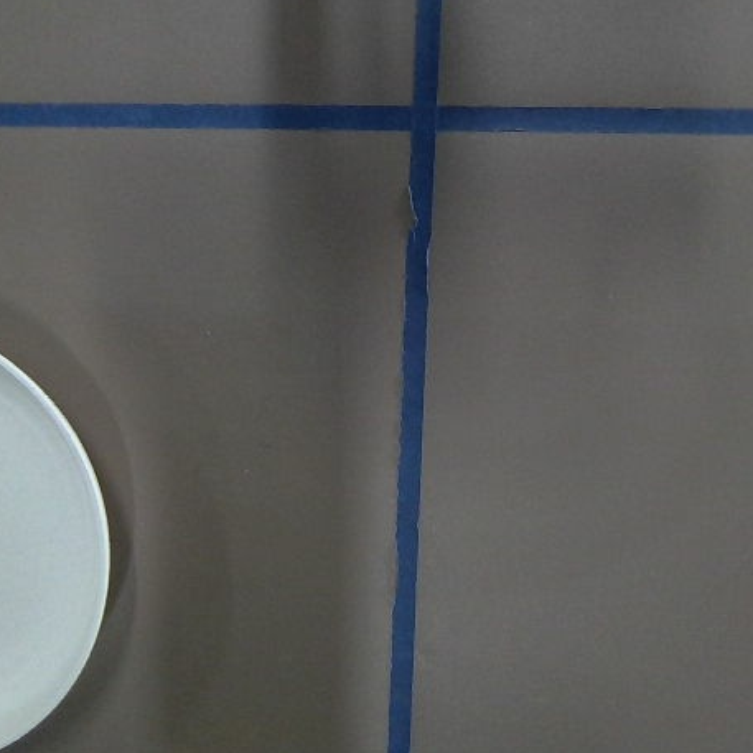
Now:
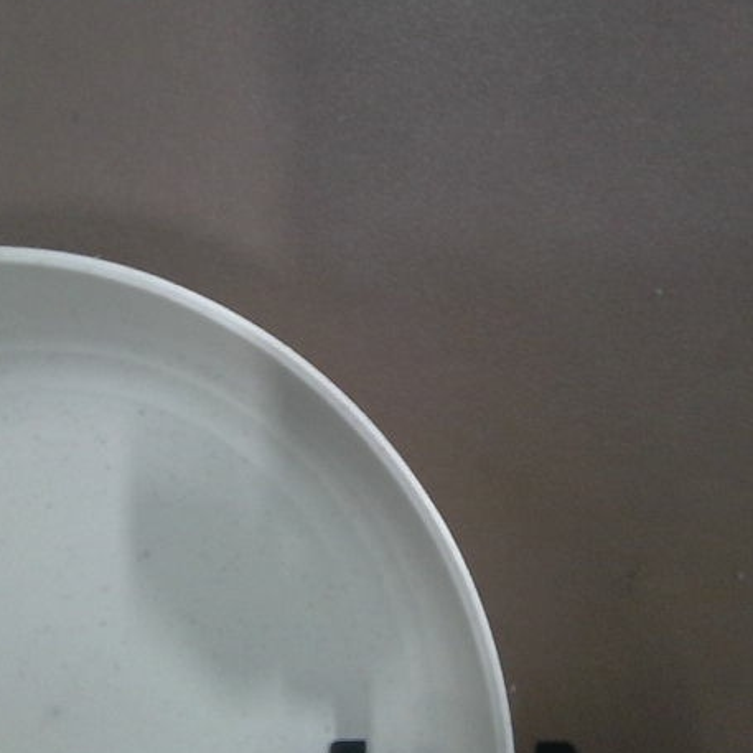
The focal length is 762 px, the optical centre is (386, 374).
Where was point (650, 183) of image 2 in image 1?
[204, 280]
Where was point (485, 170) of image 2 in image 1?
[126, 270]
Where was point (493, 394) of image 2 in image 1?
[131, 381]
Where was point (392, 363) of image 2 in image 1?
[83, 364]
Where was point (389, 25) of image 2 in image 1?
[79, 195]
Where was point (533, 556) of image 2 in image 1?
[151, 460]
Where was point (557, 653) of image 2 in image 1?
[163, 507]
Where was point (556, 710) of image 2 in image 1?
[162, 534]
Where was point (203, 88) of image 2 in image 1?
out of view
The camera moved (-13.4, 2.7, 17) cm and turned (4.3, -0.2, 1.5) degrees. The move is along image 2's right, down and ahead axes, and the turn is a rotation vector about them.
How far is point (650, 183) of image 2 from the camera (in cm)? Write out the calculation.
Match in image 1: (204, 280)
Lens distortion: small
Corrected for the turn = (204, 280) rotated by (-4.3, 0.2, -1.5) degrees = (206, 342)
Disparity in x = 206 − 650 = -444 px
Pixels from centre = 206 − 386 = -180 px
Depth = (focal length × move right − pixels from centre × move ahead) / disparity = (762 × (-13.4) − (-180) × 17) / (-444) = (-10210.8 − (-3060)) / (-444) = -7150.8 / (-444) = 16.1 cm
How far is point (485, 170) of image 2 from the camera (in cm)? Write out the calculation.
Match in image 1: (126, 270)
Lens distortion: small
Corrected for the turn = (126, 270) rotated by (-4.3, 0.2, -1.5) degrees = (129, 335)
Disparity in x = 129 − 485 = -356 px
Pixels from centre = 129 − 386 = -257 px
Depth = (focal length × move right − pixels from centre × move ahead) / disparity = (762 × (-13.4) − (-257) × 17) / (-356) = (-10210.8 − (-4369)) / (-356) = -5841.8 / (-356) = 16.4 cm
